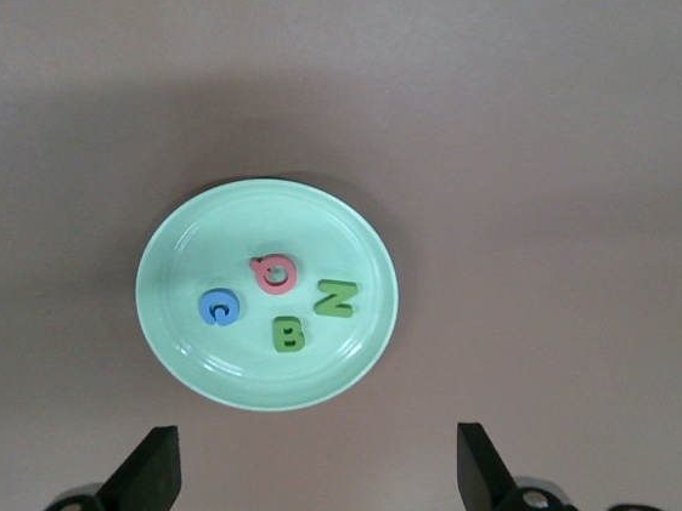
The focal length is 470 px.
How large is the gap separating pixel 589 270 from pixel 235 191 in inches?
11.67

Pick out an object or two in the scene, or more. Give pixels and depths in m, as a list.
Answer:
- pink letter (274, 274): 0.374 m
- pale green plate (309, 216): 0.358 m

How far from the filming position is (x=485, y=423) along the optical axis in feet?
1.468

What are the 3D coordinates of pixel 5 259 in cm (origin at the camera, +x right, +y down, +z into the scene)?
(-25.7, 0.3, 36.2)

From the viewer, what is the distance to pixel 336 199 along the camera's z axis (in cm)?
33.2

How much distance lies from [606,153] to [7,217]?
45.3 centimetres

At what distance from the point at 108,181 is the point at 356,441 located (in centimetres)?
31.4

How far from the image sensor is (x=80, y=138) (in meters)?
0.333

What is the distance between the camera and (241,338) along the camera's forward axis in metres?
0.394

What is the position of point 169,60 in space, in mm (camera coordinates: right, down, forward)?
(-115, -131, 317)

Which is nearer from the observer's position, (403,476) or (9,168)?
(9,168)

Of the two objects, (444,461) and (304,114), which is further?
(444,461)

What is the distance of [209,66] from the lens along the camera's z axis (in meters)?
0.320

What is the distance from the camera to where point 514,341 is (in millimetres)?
415

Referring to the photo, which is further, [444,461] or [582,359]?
[444,461]

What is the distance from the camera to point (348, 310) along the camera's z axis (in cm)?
38.5

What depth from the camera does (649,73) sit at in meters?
0.336

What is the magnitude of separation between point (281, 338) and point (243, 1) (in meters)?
0.248
